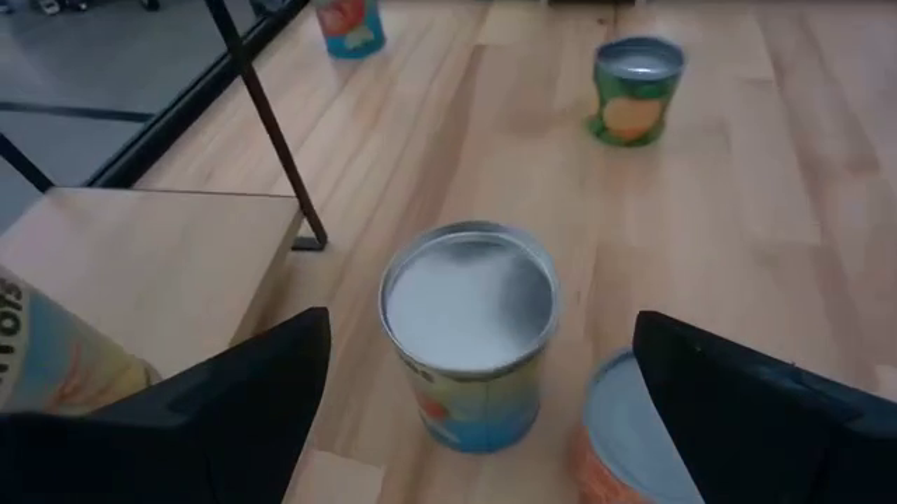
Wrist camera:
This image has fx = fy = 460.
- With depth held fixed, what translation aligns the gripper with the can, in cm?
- left 0.4 centimetres, then down 2.7 centimetres
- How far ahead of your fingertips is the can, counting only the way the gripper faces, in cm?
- 4.6 centimetres
